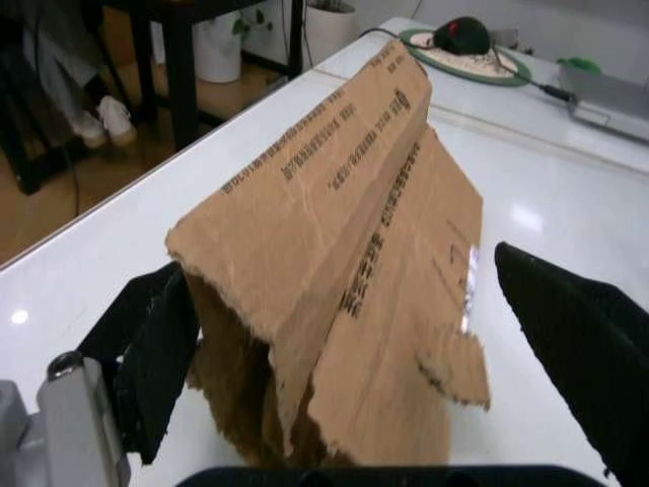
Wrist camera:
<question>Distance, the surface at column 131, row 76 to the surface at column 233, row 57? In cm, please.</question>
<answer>approx. 67.1 centimeters</answer>
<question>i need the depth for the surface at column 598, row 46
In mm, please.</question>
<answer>approx. 1791 millimeters</answer>
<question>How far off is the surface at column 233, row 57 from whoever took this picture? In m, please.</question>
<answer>approx. 2.314 meters</answer>
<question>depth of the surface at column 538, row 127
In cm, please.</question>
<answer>approx. 37.0 centimeters</answer>
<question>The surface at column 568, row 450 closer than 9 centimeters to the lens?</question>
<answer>no</answer>
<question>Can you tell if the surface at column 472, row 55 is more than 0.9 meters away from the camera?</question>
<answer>no</answer>
